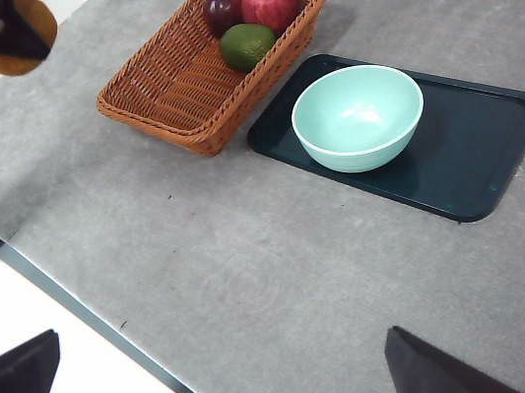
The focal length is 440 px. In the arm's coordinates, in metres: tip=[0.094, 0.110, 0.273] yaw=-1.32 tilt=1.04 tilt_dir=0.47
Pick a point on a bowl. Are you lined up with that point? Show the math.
Bowl: at (356, 117)
Where the gripper would land, going straight down: below the image
Gap right in the image ~ 0.066 m
Gap up in the image ~ 0.338 m
Image right, in the arm's axes = (cos(yaw), sin(yaw)) = (cos(-1.32), sin(-1.32)) = (0.248, -0.969)
Image up, in the arm's axes = (-sin(yaw), cos(yaw)) = (0.969, 0.248)
Move = gap right * image right + gap up * image up = 0.066 * (0.248, -0.969) + 0.338 * (0.969, 0.248) = (0.344, 0.020) m
Goal = tip + move = (0.094, 0.110) + (0.344, 0.020) = (0.438, 0.130) m
Length of the move = sqrt(0.344**2 + 0.020**2) = 0.345 m
Lined up (within 0.02 m)? 0.345 >= 0.02, so no
